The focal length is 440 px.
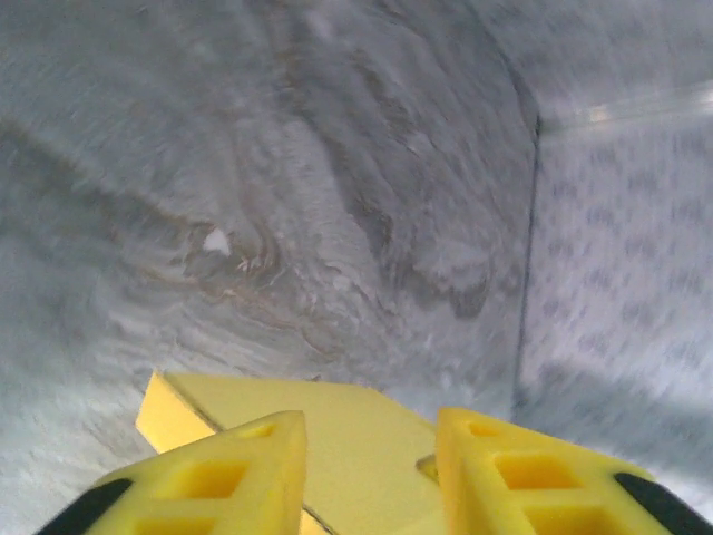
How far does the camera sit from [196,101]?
29.8cm

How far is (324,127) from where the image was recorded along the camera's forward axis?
0.392 m

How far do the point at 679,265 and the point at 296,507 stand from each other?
2.689 feet

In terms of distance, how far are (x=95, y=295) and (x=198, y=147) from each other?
0.387 feet

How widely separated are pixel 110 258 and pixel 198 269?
5.7 cm

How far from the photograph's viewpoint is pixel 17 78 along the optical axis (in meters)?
0.223

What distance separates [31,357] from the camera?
229mm

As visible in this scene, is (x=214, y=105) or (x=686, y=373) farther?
(x=686, y=373)

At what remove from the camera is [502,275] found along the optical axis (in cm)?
69.4

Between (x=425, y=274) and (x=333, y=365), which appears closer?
(x=333, y=365)

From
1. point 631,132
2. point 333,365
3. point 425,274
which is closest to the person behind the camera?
point 333,365

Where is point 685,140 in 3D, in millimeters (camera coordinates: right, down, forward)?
(547, -215, 731)

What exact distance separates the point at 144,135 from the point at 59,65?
0.054m

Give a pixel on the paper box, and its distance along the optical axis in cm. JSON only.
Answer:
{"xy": [256, 396], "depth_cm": 25.0}

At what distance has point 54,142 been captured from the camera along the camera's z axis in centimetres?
23.5

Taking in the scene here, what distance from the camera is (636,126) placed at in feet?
2.566

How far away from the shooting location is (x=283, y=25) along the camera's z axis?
0.355 meters

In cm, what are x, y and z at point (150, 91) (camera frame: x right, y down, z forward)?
(-13.4, -11.2, 27.5)
